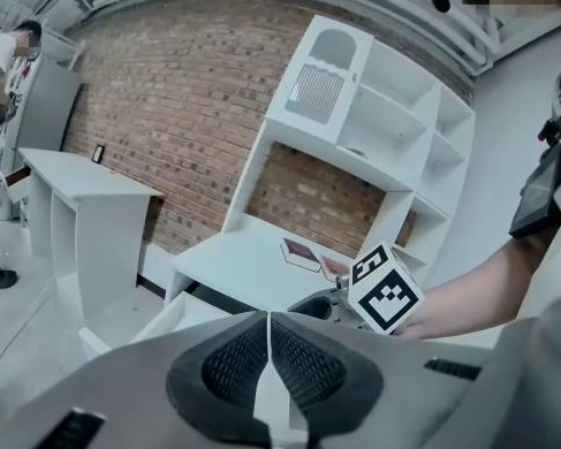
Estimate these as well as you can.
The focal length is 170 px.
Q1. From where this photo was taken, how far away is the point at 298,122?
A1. 62.8 cm

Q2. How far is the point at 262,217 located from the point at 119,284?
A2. 101.7 cm

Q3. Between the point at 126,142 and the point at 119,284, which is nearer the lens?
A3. the point at 119,284

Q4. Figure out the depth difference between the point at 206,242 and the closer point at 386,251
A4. 37.0 cm

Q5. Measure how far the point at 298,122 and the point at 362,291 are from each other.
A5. 65.6 cm

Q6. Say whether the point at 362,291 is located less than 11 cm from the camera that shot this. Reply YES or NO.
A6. NO

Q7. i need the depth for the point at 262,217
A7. 101.1 cm

